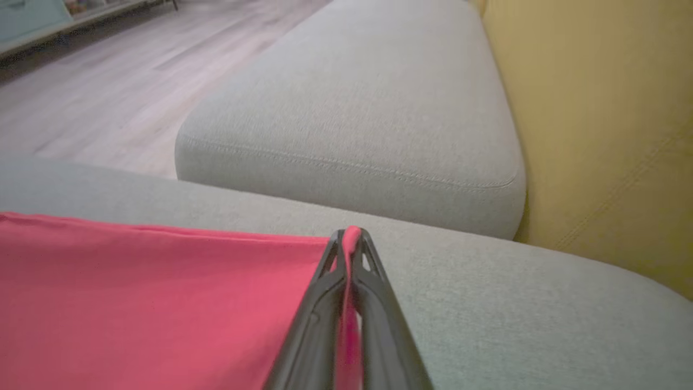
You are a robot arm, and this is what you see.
camera range to the grey cloth sofa seat seen at (515, 315) (m)	0.187
viewer distance to point (404, 173) (m)	0.343
camera range to point (422, 272) (m)	0.211
more distant: point (625, 65) or point (457, 356)	point (625, 65)
